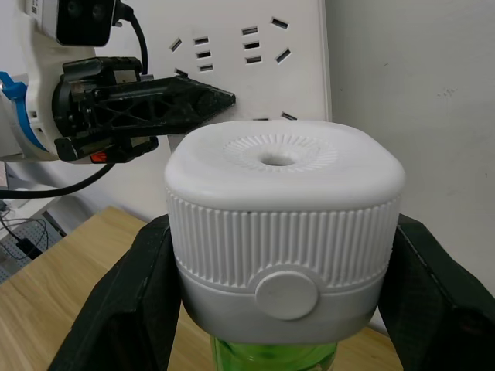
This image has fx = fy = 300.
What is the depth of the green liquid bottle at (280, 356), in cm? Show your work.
Actual span ≈ 3.5 cm
Opposite edges: (212, 353), (333, 360)
Span in pixels = √((333 − 212)² + (360 − 353)²) = 121 px
Distance from the camera = focal length × actual span ÷ span in pixels = 300 × 3.5 ÷ 121 = 8.7 cm
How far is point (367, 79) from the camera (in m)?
0.17
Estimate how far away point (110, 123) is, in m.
0.16
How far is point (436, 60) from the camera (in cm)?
14.9
